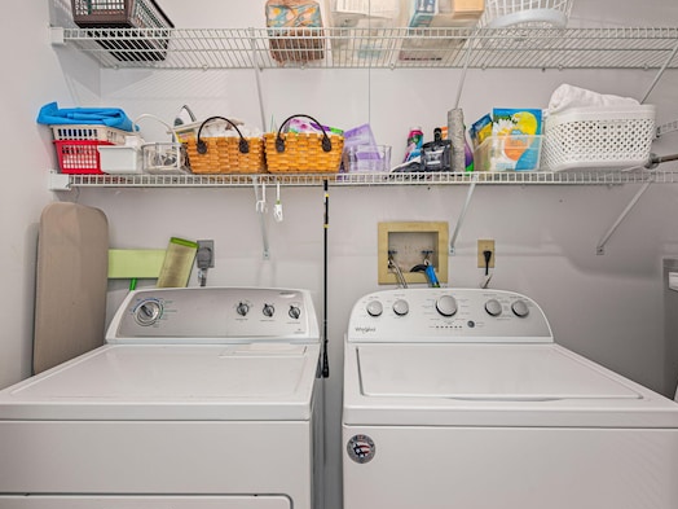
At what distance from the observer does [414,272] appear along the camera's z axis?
1952mm

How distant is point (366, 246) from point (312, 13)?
91 centimetres

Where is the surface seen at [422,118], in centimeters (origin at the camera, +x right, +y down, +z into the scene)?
(35, -58, 197)

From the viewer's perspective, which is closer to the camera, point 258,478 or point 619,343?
point 258,478

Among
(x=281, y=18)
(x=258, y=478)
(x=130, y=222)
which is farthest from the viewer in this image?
(x=130, y=222)

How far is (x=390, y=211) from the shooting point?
197 centimetres

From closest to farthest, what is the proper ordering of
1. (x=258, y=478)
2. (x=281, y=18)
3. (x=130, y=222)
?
(x=258, y=478) < (x=281, y=18) < (x=130, y=222)

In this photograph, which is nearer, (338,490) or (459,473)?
(459,473)

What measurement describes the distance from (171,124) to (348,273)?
1.00 meters

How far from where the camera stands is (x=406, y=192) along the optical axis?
1974 mm

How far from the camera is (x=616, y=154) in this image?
1533 millimetres

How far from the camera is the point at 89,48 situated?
5.97 ft

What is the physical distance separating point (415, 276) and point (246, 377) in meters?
0.97

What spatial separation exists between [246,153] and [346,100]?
61cm

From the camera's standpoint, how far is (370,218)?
6.47 ft

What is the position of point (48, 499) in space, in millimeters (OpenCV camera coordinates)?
(-644, 542, 996)

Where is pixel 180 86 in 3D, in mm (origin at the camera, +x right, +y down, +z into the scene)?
(-683, -723, 1978)

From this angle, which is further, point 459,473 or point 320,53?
point 320,53

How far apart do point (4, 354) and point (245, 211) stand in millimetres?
980

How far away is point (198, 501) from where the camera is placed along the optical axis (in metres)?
1.00

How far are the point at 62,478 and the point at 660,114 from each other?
2.46 meters

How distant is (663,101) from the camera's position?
199 centimetres

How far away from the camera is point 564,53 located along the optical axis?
1890mm
